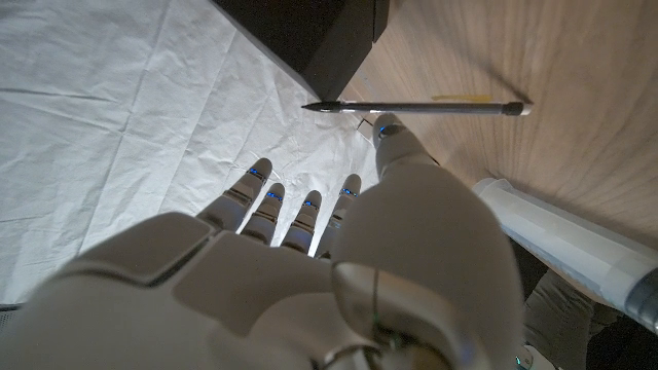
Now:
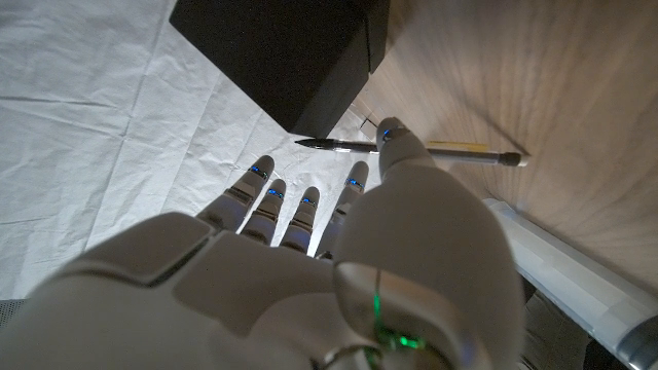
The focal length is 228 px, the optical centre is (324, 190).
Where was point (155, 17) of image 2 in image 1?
[157, 12]
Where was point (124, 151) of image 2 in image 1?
[123, 147]
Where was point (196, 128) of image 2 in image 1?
[196, 125]
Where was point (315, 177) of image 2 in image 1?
[313, 177]
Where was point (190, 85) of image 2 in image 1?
[190, 81]
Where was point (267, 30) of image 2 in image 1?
out of view
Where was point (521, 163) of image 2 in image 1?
[524, 112]
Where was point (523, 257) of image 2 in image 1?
[526, 229]
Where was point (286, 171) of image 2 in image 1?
[285, 170]
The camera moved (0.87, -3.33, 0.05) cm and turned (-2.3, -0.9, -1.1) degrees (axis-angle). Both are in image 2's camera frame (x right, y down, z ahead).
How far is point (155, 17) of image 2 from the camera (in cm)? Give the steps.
In image 1: (157, 12)
Lens distortion: small, but non-square pixels can throw off triangulation
Depth ~ 37.3 cm
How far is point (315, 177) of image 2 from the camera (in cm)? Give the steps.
In image 1: (313, 177)
Lens distortion: small
Without the rotation = (313, 177) rotated by (2.3, 0.9, 1.1) degrees = (317, 168)
Disparity in y = 168 - 177 = -9 px, too small to triangulate
Depth ~ 81.7 cm
